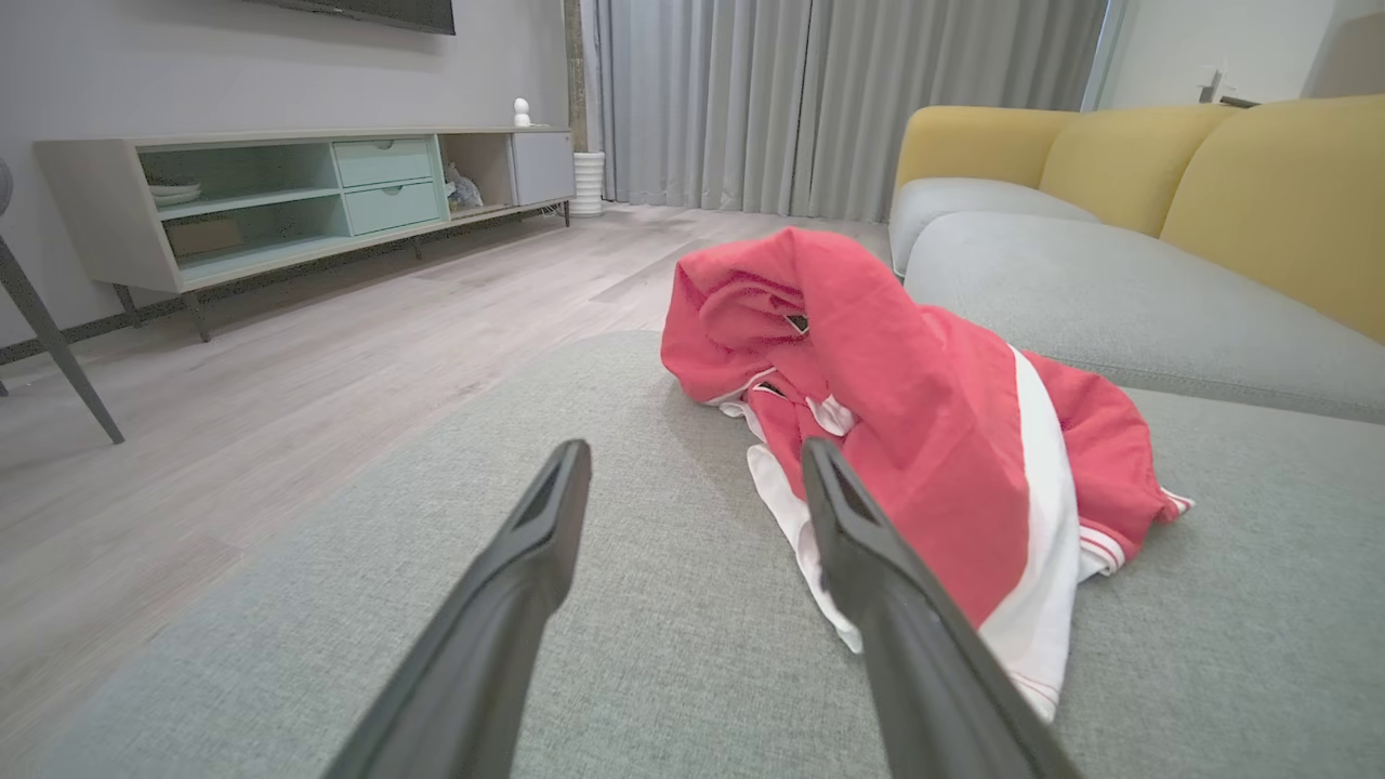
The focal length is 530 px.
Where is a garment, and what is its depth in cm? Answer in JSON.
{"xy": [920, 422], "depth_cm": 20.1}
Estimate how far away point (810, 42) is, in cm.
301.0
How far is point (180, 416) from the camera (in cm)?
102.9
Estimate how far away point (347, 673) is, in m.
0.191
